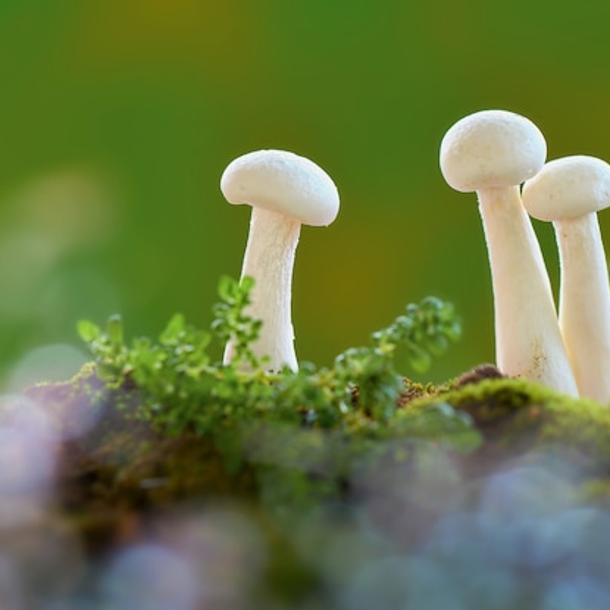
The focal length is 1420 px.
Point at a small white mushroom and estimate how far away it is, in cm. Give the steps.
Location: (510, 240)
Edge pixels: (484, 110), (546, 384)
Span in pixels = sqrt((546 - 484)^2 + (384 - 110)^2) = 281 px
True span: about 4.3 cm
Depth = focal length * true span / span in pixels = 1420 * 4.3 / 281 = 21.7 cm
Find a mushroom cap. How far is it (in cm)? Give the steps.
Location: (282, 185)
Edge pixels: (225, 169), (337, 202)
Span in pixels = sqrt((337 - 225)^2 + (202 - 169)^2) = 117 px
True span: about 1.7 cm
Depth = focal length * true span / span in pixels = 1420 * 1.7 / 117 = 20.6 cm
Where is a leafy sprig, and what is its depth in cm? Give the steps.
Location: (256, 390)
Edge pixels: (100, 372), (459, 334)
Span in pixels = sqrt((459 - 100)^2 + (372 - 334)^2) = 361 px
True span: about 4.4 cm
Depth = focal length * true span / span in pixels = 1420 * 4.4 / 361 = 17.3 cm
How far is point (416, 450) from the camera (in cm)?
16.3
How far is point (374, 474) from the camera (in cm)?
16.2
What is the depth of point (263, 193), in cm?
21.1
